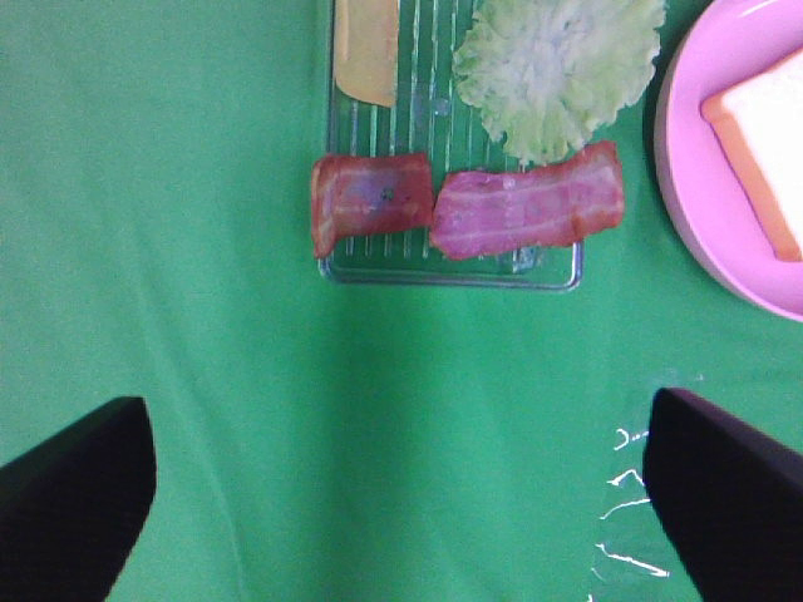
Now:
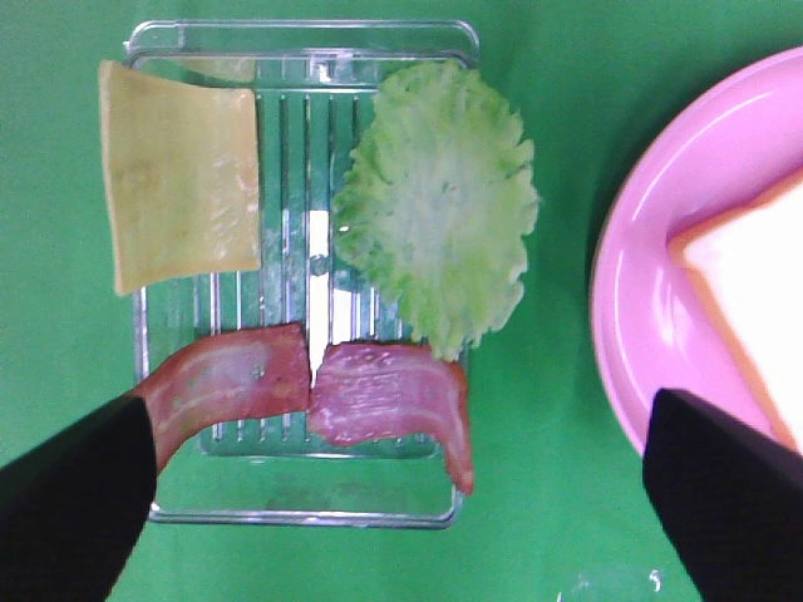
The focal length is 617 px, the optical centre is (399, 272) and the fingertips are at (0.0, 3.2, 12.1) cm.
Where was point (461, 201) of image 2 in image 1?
[587, 28]
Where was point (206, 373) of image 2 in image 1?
[349, 188]
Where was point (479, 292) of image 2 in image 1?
[610, 85]
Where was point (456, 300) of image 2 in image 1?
[580, 104]
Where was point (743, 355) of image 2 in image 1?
[761, 179]
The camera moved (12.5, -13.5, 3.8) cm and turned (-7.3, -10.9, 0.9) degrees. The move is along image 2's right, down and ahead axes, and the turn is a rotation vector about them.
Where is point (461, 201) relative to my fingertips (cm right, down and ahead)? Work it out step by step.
Same point in image 1: (587, 28)
Lens distortion: small
Corrected for the turn = (587, 28) rotated by (7.3, 10.9, -0.9) degrees = (738, -99)
Disparity in y = -99 - 201 = -300 px
Pixels from centre = -99 - 272 = -371 px
Depth = (focal length * move down - pixels from centre * move ahead) / disparity = (617 * (-13.5) - (-371) * 3.8) / (-300) = (-8329.5 - (-1409.8)) / (-300) = -6919.7 / (-300) = 23.1 cm
Right of the camera = (x - centre x) * depth / focal length = (461 - 399) * 23.1 / 617 = 2.3 cm
Down from the camera = (y - centre y) * depth / focal length = (201 - 272) * 23.1 / 617 = -2.7 cm
From the fingertips = (right, down, depth) - fingertips = (2.3, -2.7, 23.1) - (0.0, 3.2, 12.1) = (2.3, -5.9, 11.0) cm
Is that point where the fingertips would close? no
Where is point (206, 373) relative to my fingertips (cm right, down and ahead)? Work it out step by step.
Same point in image 1: (349, 188)
Lens distortion: small
Corrected for the turn = (349, 188) rotated by (7.3, 10.9, -0.9) degrees = (465, 105)
Disparity in y = 105 - 373 = -268 px
Pixels from centre = 105 - 272 = -167 px
Depth = (focal length * move down - pixels from centre * move ahead) / disparity = (617 * (-13.5) - (-167) * 3.8) / (-268) = (-8329.5 - (-634.6)) / (-268) = -7694.9 / (-268) = 28.7 cm
Right of the camera = (x - centre x) * depth / focal length = (206 - 399) * 28.7 / 617 = -9.0 cm
Down from the camera = (y - centre y) * depth / focal length = (373 - 272) * 28.7 / 617 = 4.7 cm
From the fingertips = (right, down, depth) - fingertips = (-9.0, 4.7, 28.7) - (0.0, 3.2, 12.1) = (-9.0, 1.5, 16.6) cm
Is that point where the fingertips would close? no
